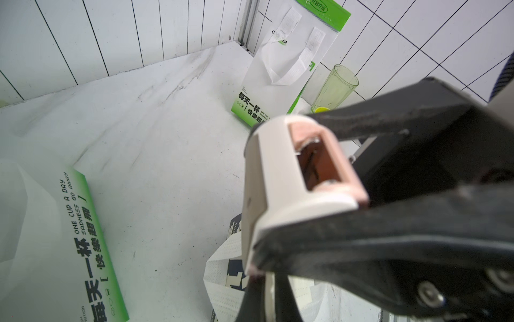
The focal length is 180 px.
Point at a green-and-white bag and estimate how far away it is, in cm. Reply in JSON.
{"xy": [300, 37], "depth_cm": 34.2}
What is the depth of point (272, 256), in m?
0.046
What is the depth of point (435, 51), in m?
0.445
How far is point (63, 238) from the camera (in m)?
0.168
